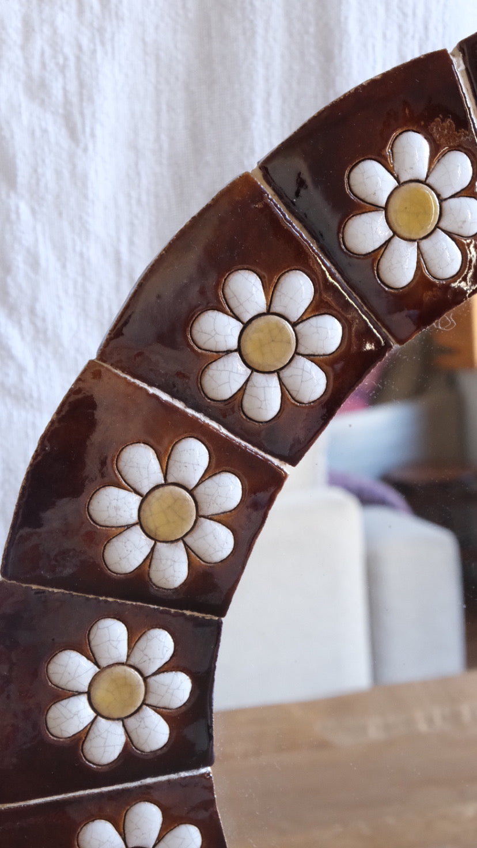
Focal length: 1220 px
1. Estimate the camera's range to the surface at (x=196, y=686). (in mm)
519 mm
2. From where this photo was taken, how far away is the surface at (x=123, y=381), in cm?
49.9 cm
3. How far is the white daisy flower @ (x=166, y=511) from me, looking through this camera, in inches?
19.8 in
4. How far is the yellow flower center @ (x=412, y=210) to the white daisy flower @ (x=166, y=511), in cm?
16.0 cm
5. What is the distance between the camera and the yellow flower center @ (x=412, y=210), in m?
0.503 m
